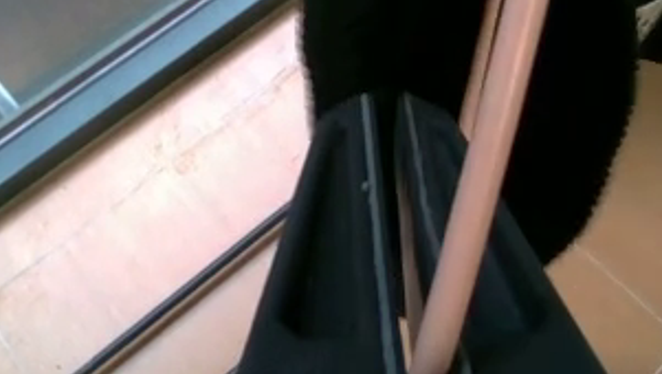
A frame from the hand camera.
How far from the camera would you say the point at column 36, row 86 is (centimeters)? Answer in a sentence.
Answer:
In this image, the depth of the point at column 36, row 86 is roughly 126.1 cm.
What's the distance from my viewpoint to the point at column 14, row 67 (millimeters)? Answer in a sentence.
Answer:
Relative to the camera, the point at column 14, row 67 sits at a depth of 1191 mm.
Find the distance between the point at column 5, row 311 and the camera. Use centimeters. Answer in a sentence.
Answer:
Measured from the camera, the point at column 5, row 311 is 120.3 cm away.
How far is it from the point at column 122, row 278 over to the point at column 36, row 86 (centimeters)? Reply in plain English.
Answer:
Straight-line distance, the point at column 122, row 278 to the point at column 36, row 86: 37.5 cm.
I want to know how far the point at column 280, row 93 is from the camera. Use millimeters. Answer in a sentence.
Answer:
Relative to the camera, the point at column 280, row 93 sits at a depth of 1341 mm.
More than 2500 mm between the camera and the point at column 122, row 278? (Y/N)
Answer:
N
